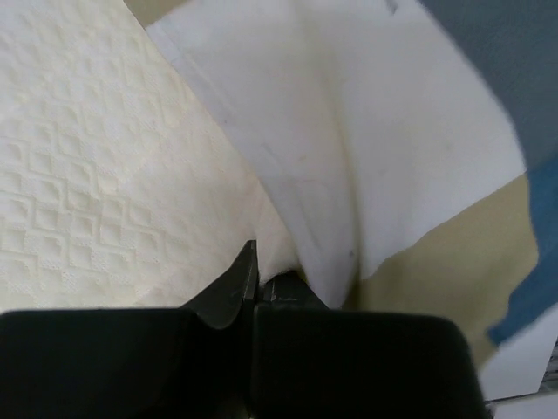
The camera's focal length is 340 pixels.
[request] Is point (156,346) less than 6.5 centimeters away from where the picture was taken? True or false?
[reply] true
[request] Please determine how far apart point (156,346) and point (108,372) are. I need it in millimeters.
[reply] 4 millimeters
